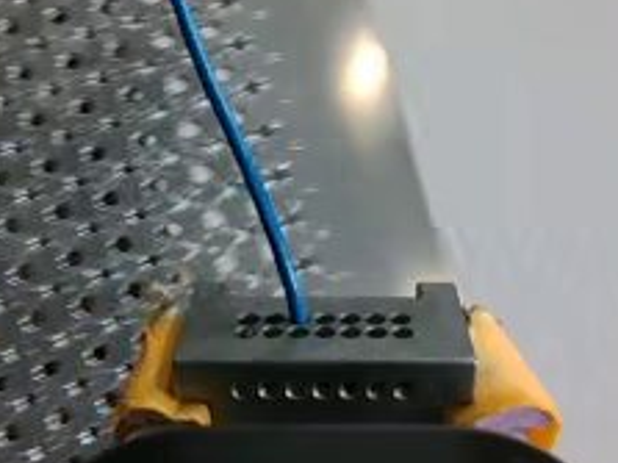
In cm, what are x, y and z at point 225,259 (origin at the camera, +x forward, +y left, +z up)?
(35.0, 3.5, -1.2)

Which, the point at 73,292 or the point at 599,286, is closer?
the point at 73,292

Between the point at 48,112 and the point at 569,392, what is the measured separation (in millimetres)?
260

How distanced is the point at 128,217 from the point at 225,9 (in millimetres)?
100

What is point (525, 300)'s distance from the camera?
384 millimetres

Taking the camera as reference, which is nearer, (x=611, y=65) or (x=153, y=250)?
(x=153, y=250)

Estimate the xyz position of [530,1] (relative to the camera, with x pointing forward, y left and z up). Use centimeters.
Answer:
(40.0, -10.6, 11.0)

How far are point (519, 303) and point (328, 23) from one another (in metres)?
0.154

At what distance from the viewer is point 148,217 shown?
1.138 feet

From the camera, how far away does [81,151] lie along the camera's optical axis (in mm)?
346

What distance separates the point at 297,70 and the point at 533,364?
17.0 cm

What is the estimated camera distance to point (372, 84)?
36.8 centimetres

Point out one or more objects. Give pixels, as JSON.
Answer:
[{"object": "cable", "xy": [225, 120]}, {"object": "grey connector", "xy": [322, 353]}]

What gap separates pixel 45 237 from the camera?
1.120 feet

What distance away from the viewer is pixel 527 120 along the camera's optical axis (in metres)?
0.393

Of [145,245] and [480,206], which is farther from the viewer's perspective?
[480,206]

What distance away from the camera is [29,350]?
335 mm

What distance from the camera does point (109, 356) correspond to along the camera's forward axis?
1.111ft
